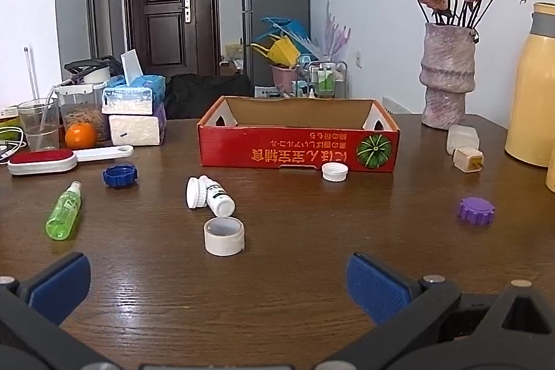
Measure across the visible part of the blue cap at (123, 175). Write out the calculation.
Actual span ≈ 5.5 cm
Edges: (103, 179), (137, 173)
Span in pixels = √((137 - 103)² + (179 - 173)²) = 35 px
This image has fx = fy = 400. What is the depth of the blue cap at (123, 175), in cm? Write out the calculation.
Distance = focal length × actual span / span in pixels = 400 × 5.5 / 35 = 62.9 cm
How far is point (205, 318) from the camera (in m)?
0.346
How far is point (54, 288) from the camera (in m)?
0.108
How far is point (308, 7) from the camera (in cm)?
322.7
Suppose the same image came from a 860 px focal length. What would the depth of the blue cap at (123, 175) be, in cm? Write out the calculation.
Distance = focal length × actual span / span in pixels = 860 × 5.5 / 35 = 135.1 cm
